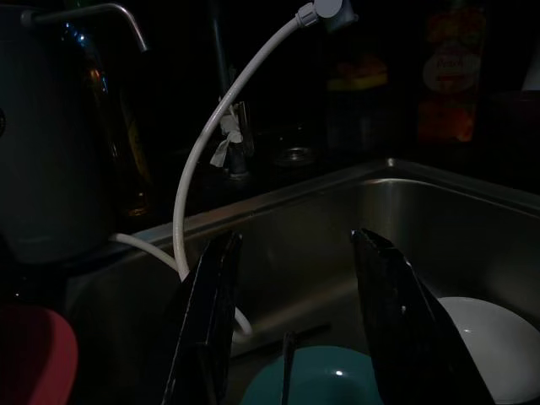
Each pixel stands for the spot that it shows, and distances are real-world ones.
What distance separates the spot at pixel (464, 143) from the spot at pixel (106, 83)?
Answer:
roughly 0.542 meters
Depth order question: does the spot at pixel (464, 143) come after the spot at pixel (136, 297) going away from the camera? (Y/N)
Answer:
Y
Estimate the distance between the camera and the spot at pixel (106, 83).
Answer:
roughly 0.395 meters
